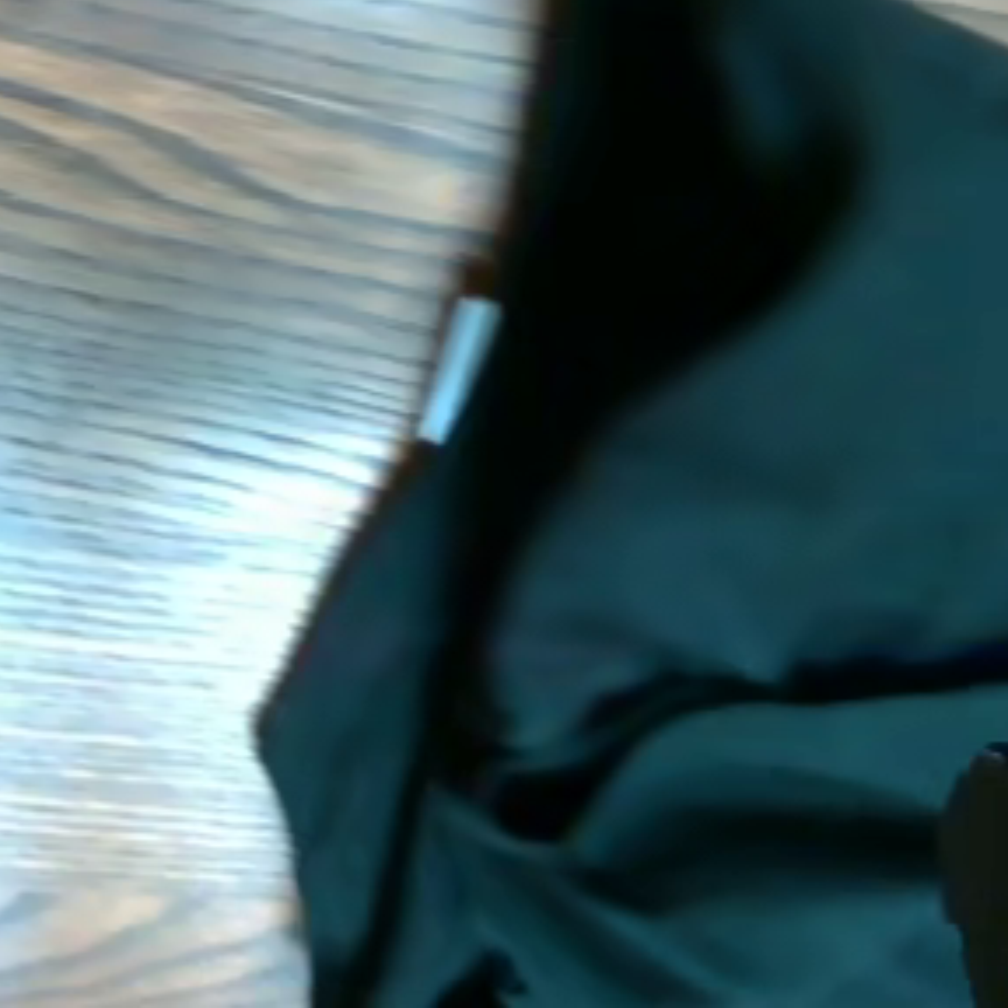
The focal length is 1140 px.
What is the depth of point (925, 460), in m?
0.194
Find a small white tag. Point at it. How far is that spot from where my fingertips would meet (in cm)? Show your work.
Where the fingertips would meet: pixel (402, 784), depth ~ 9.5 cm
Small white tag: pixel (467, 376), depth ~ 18.4 cm
Forward = object depth - fingertip depth = 18.4 - 9.5 = 8.9 cm
Right of the fingertips ~ 1.0 cm
Down from the fingertips ~ -3.5 cm
Straight-line distance = sqrt(forward**2 + right**2 + down**2) = sqrt(8.9**2 + 1.0**2 + (-3.5)**2) = 9.6 cm
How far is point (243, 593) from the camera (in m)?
0.197
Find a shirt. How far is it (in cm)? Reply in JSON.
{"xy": [971, 414], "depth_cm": 19.3}
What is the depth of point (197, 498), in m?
0.186
